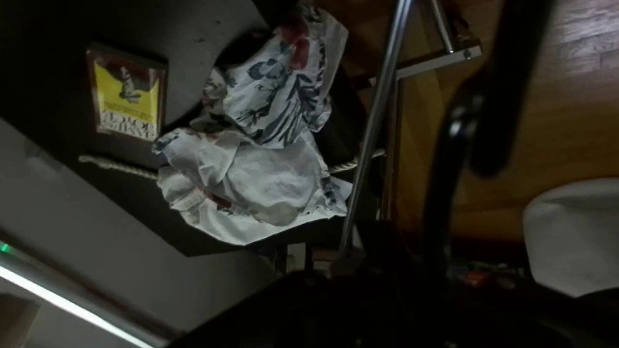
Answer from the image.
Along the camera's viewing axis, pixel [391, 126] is 0.93m out.
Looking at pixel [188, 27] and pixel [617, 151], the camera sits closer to pixel [188, 27].
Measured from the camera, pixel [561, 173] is 1.35m away.
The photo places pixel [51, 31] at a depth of 0.62m.
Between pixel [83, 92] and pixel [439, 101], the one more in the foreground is pixel [83, 92].
